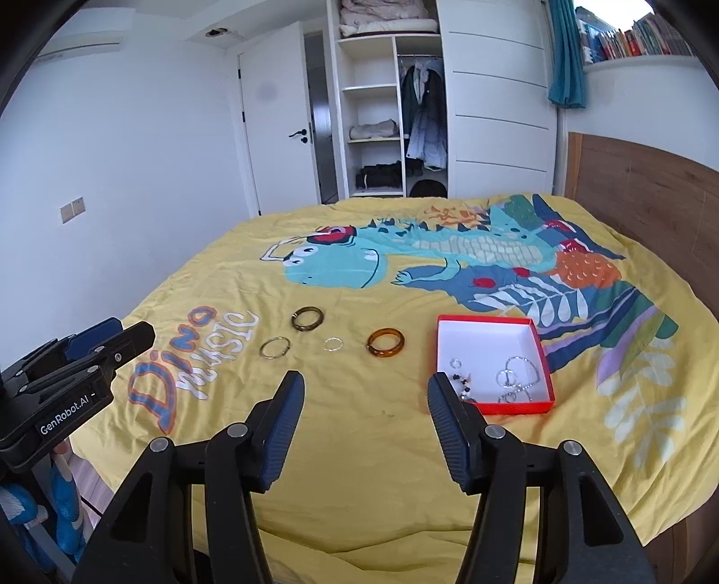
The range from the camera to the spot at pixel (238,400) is 0.440 metres.
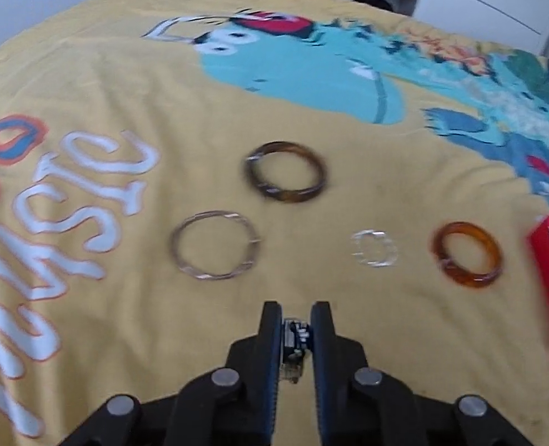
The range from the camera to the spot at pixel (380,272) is 0.261 metres.
